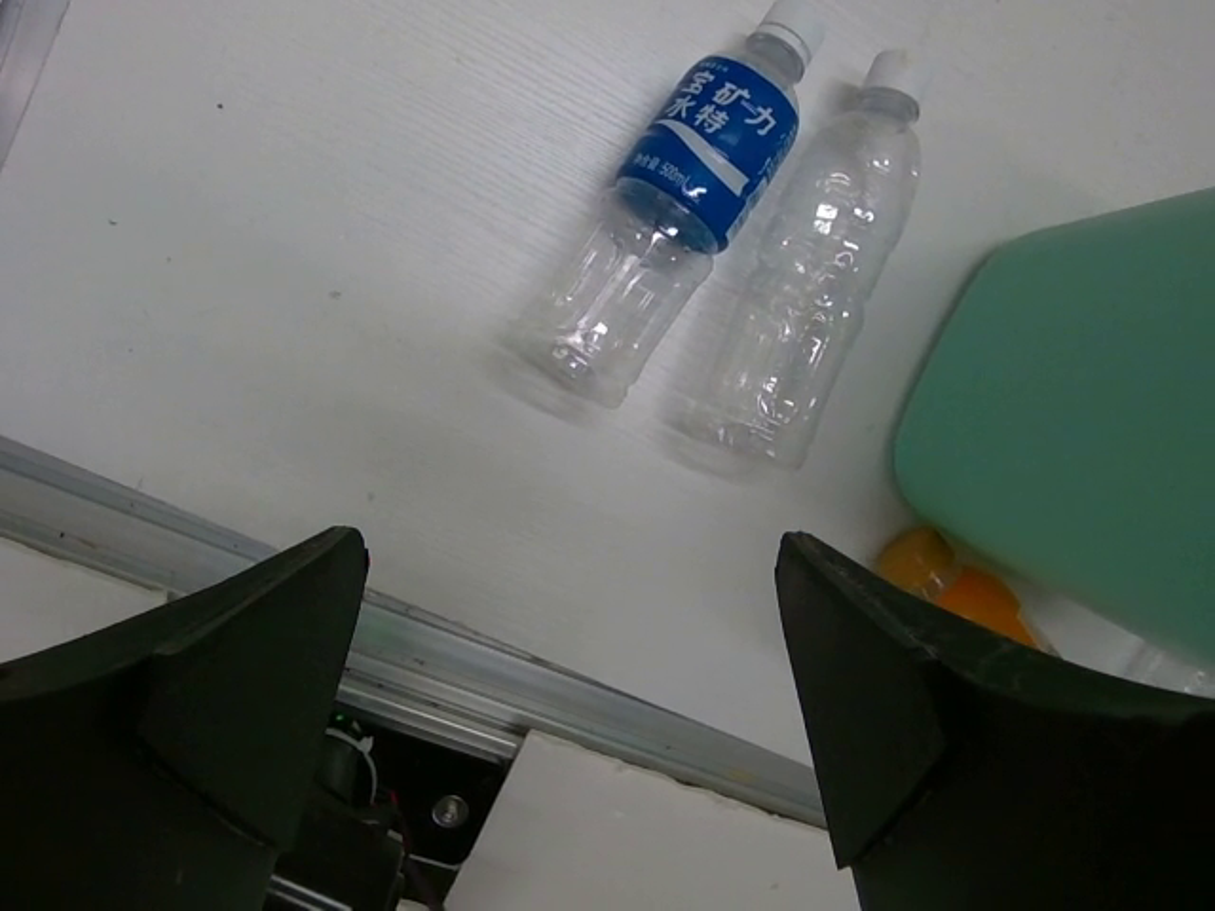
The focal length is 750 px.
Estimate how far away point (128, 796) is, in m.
0.08
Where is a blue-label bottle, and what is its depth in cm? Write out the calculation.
Position in the image: (707, 160)
Edges: (629, 156), (737, 229)
Apparent span = sqrt((737 - 629)^2 + (229 - 156)^2) = 130 px
True span: about 6.1 cm
Distance from the camera = focal length * true span / apparent span = 750 * 6.1 / 130 = 35.2 cm
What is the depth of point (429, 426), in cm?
39.2
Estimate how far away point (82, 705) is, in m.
0.07
